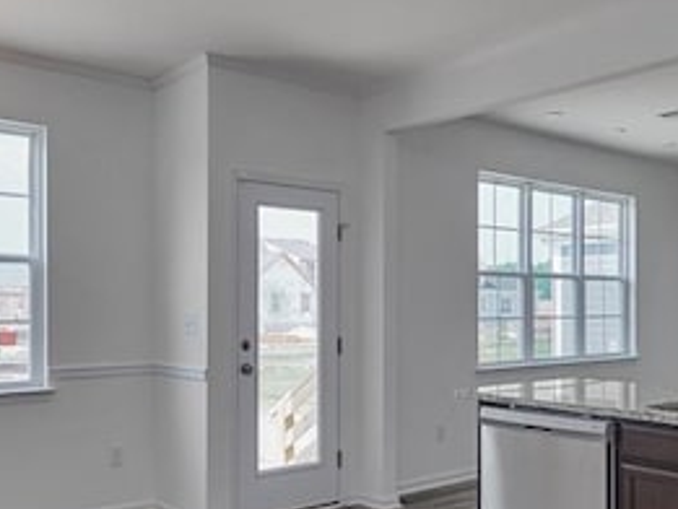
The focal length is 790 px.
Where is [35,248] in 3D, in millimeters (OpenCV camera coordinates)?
(-1807, -36, 4511)

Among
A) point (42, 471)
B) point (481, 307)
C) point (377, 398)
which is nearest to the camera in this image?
point (42, 471)

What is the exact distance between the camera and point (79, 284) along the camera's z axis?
4.62 metres

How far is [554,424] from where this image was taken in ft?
11.3

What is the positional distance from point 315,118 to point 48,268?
76.6 inches

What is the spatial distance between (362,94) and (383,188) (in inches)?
26.3

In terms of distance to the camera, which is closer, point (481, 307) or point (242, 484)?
point (242, 484)

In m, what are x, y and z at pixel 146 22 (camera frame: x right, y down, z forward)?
(-0.99, -1.17, 3.98)

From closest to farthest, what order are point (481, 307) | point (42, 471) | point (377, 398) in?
point (42, 471) → point (377, 398) → point (481, 307)

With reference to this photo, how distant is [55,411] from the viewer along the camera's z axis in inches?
176

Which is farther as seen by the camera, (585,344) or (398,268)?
(585,344)

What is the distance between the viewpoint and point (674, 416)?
10.2 ft

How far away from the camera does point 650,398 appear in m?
3.59

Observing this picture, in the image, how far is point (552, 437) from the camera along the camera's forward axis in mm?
3447

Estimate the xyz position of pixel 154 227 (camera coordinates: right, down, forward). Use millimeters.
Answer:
(-1193, -170, 4954)

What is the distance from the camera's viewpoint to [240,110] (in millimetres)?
4732

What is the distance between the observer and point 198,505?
449 centimetres

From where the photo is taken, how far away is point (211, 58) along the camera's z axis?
179 inches

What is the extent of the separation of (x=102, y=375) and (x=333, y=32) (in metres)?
2.42

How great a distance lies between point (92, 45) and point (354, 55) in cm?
148

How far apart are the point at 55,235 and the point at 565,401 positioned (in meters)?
2.94

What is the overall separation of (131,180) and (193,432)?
1.62 m
